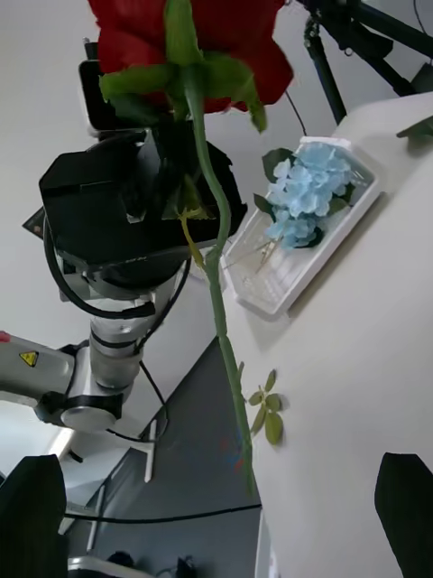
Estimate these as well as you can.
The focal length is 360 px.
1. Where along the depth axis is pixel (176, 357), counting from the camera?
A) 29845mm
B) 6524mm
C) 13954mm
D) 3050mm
D
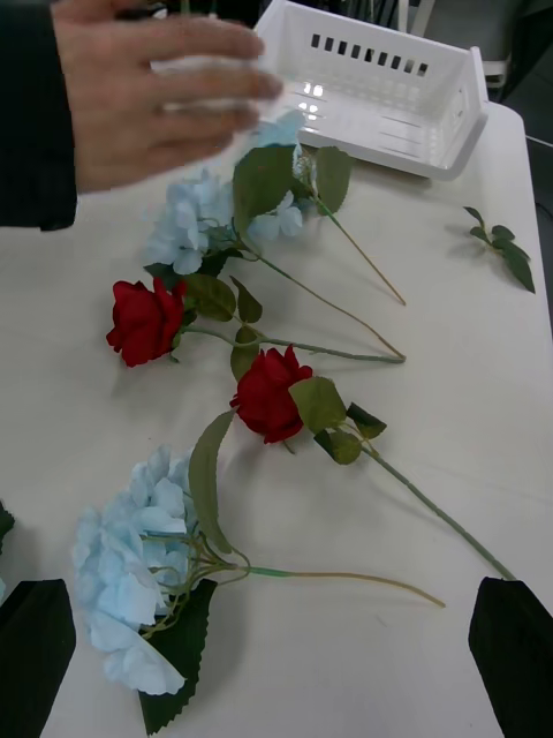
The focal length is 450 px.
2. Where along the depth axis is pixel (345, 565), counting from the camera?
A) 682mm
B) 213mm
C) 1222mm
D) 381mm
D
